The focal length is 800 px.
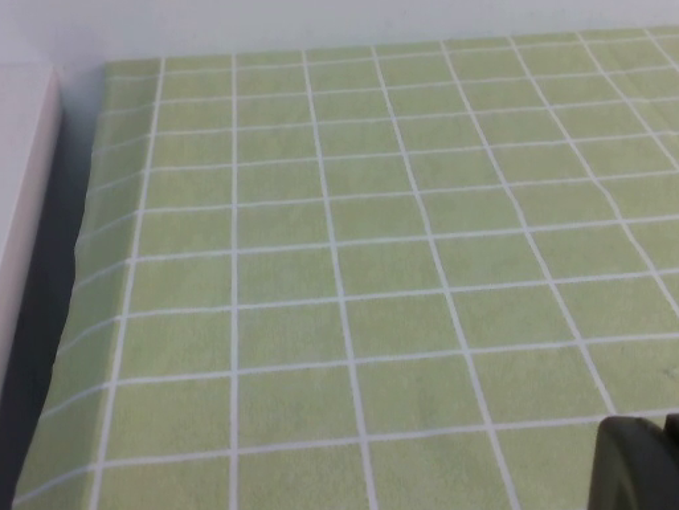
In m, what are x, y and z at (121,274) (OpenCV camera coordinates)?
(-0.110, 0.010, 0.405)

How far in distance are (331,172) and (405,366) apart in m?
0.161

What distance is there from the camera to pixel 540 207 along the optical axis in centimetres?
43.9

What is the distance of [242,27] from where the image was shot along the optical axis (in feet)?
1.912

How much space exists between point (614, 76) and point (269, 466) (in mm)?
385

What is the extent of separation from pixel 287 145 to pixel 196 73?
119mm

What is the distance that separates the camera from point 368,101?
1.762 ft

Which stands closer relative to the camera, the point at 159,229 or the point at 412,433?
the point at 412,433

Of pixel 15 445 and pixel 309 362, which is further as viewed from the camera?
pixel 15 445

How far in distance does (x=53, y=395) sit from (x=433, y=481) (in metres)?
0.171

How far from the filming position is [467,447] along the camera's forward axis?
12.36 inches

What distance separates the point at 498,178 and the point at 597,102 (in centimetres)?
11.4

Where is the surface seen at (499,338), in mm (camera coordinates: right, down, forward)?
(72, 38, 360)

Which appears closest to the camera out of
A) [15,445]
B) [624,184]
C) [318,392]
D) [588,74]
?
[318,392]

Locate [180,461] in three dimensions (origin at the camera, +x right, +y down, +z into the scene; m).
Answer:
(-0.062, 0.081, 0.311)

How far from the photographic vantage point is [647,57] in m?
0.572

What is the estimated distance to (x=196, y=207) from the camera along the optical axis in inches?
17.62

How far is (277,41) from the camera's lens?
0.592m

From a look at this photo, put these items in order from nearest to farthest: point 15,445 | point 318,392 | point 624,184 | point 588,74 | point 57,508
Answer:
1. point 57,508
2. point 318,392
3. point 15,445
4. point 624,184
5. point 588,74

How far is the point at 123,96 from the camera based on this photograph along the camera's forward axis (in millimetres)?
557

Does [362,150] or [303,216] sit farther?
[362,150]

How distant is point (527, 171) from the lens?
46.7cm

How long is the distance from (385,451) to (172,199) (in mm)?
211
